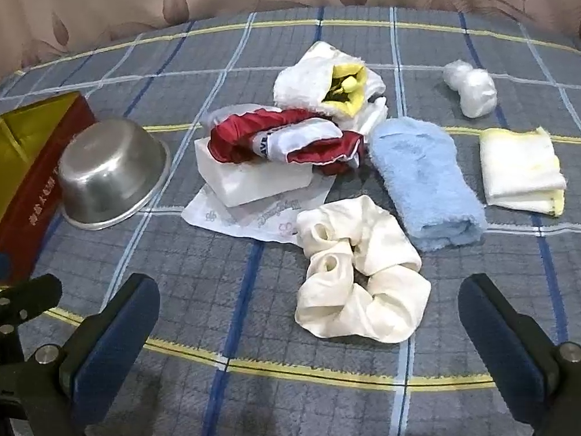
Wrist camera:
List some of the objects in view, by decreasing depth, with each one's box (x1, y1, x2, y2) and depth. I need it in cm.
white folded cloth: [335, 97, 388, 143], 31.0 cm
white tissue pack: [443, 60, 497, 118], 30.2 cm
metal bowl: [58, 119, 170, 230], 27.0 cm
white folded cloth: [273, 41, 385, 118], 26.7 cm
blue folded towel: [368, 117, 487, 251], 25.2 cm
white folded cloth: [480, 128, 567, 217], 24.2 cm
white tissue pack: [195, 138, 313, 208], 23.0 cm
white folded cloth: [295, 195, 430, 343], 22.0 cm
red and gray cloth: [201, 104, 363, 175], 21.6 cm

